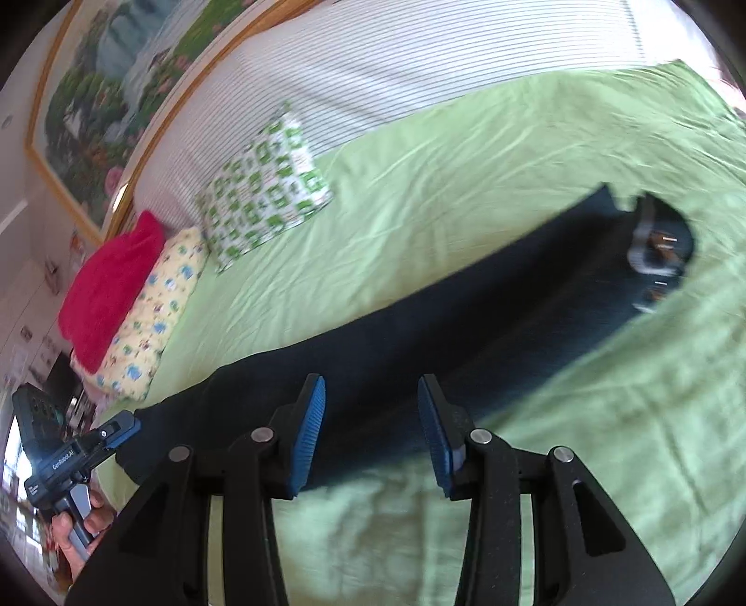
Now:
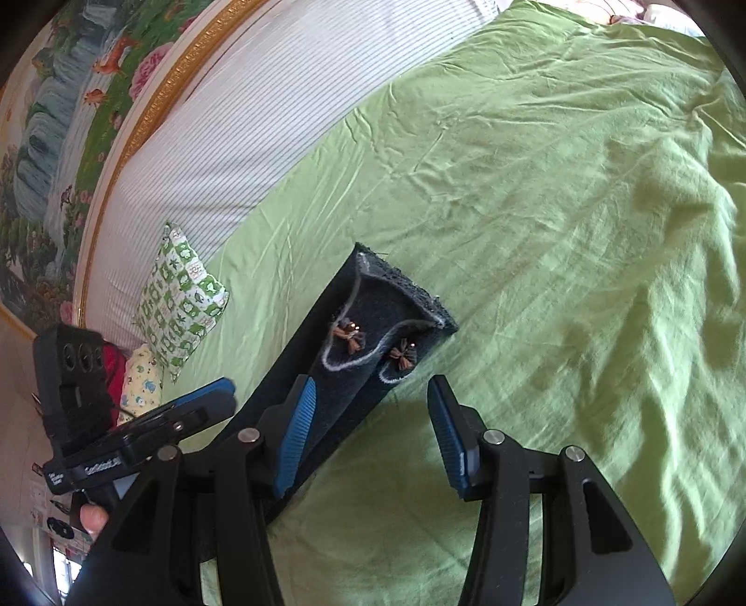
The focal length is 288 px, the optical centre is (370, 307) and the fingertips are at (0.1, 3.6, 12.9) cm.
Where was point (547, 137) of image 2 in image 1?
[718, 185]
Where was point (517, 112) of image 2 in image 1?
[694, 154]
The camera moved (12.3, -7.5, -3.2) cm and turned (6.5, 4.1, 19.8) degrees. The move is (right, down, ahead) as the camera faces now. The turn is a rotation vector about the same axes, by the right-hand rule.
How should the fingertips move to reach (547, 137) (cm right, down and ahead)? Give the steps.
Same point in image 1: (718, 185)
Lens distortion: too large to triangulate
Depth by eye ≈ 14.8 cm
Right of the camera ≈ 12.5 cm
Down from the camera ≈ -12.0 cm
From the fingertips = (right, down, depth) - fingertips = (12.5, -12.0, 14.8) - (0.1, 3.6, 12.9) = (12.4, -15.6, 1.9) cm
Between the fingers? no
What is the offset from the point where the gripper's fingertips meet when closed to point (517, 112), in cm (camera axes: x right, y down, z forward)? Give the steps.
Same point in image 1: (694, 154)
Lens distortion: too large to triangulate
Depth by eye ≈ 17.8 cm
Right of the camera ≈ 12.4 cm
Down from the camera ≈ -16.5 cm
From the fingertips = (right, down, depth) - fingertips = (12.4, -16.5, 17.8) - (0.1, 3.6, 12.9) = (12.3, -20.1, 4.9) cm
Between the fingers? no
